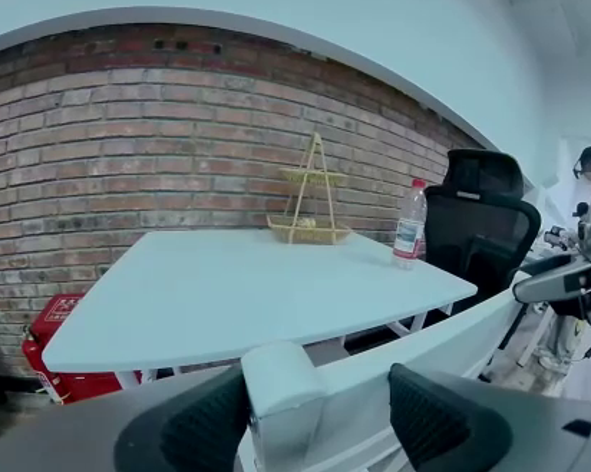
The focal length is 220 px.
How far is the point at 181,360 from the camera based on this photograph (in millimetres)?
194

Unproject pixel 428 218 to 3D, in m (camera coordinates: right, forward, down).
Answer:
(0.597, 0.882, -0.089)

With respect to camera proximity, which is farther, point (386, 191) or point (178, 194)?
point (386, 191)

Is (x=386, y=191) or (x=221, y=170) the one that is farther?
(x=386, y=191)

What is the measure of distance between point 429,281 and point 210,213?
0.699 metres

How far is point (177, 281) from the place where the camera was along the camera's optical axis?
35.6 centimetres

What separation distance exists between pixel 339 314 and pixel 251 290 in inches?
5.84

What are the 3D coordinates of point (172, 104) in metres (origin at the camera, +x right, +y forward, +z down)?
(-0.395, 0.610, -0.427)

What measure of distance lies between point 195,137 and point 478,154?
0.960 metres

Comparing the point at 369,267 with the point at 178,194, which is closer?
the point at 369,267

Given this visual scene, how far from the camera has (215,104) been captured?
25.89 inches

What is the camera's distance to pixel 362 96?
0.823m

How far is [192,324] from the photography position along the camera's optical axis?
9.78 inches

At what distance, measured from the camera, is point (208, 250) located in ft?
1.755

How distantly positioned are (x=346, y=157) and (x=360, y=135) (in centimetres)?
12.0

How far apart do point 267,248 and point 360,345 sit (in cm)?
101.4

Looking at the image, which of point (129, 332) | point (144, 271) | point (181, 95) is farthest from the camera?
point (181, 95)

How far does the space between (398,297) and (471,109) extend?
1264 mm

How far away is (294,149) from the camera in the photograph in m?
0.790

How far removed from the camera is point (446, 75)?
0.794 m

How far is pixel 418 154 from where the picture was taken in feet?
3.294

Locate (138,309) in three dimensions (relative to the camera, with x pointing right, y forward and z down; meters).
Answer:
(-0.225, 0.264, 0.098)

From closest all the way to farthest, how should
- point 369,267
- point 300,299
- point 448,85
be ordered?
1. point 300,299
2. point 369,267
3. point 448,85
